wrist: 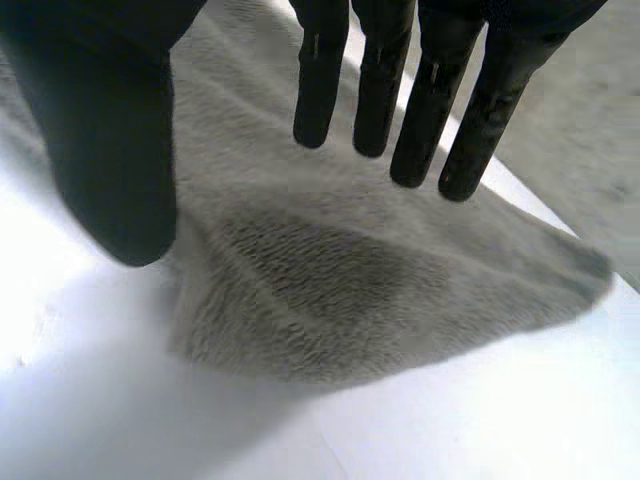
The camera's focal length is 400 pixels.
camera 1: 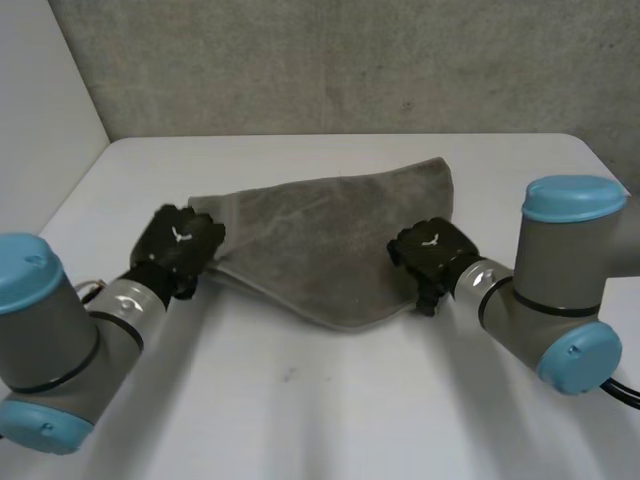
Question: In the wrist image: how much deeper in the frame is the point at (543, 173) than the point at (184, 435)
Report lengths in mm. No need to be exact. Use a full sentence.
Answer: The front-to-back separation from the point at (184, 435) back to the point at (543, 173) is 340 millimeters.

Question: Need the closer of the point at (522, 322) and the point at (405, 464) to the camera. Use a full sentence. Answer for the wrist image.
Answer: Between the point at (522, 322) and the point at (405, 464), the one closer to the camera is the point at (405, 464).

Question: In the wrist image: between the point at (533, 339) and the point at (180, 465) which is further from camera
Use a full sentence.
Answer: Between the point at (533, 339) and the point at (180, 465), the object deeper in the scene is the point at (533, 339).

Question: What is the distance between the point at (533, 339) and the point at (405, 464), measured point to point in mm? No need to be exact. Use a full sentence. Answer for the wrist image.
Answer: Taking depth into account, the point at (533, 339) and the point at (405, 464) are 185 millimeters apart.

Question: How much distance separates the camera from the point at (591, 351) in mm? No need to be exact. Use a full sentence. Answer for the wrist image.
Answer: The point at (591, 351) is at a depth of 385 millimeters.

